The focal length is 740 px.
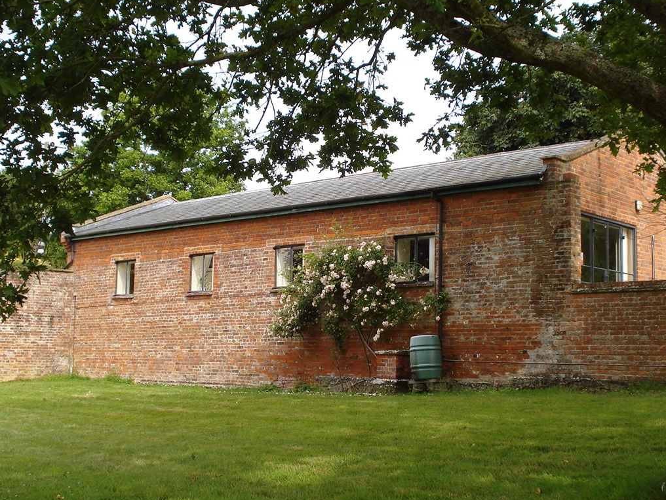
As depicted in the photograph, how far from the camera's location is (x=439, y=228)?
16.3 meters

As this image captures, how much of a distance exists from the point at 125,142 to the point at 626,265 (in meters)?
13.5

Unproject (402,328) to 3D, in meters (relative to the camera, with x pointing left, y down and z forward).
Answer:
(-1.56, 1.75, 16.56)

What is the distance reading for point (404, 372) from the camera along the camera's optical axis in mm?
15850

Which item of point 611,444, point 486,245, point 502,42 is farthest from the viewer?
point 486,245

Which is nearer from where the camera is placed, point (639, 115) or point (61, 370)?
point (639, 115)

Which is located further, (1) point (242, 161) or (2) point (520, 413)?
(2) point (520, 413)

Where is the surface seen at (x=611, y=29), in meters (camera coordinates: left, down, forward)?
(-3.17, -2.50, 8.55)

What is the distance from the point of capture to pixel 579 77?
247 inches

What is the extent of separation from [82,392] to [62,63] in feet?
41.7

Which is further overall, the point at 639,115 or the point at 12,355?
the point at 12,355

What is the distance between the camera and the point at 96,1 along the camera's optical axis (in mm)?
6863

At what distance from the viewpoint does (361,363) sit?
17.1 metres

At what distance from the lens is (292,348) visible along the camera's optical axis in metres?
18.4

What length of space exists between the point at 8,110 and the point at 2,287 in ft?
5.01

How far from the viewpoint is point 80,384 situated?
2046cm

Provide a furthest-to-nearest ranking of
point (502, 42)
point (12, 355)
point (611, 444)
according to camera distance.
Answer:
1. point (12, 355)
2. point (611, 444)
3. point (502, 42)

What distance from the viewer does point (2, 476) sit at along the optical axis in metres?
7.14

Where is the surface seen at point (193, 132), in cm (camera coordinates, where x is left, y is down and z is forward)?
(154, -130, 823)

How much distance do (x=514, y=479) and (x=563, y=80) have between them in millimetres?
21619

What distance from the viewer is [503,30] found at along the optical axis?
6310 mm

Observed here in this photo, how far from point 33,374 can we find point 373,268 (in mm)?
12342

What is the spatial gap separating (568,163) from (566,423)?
7116mm
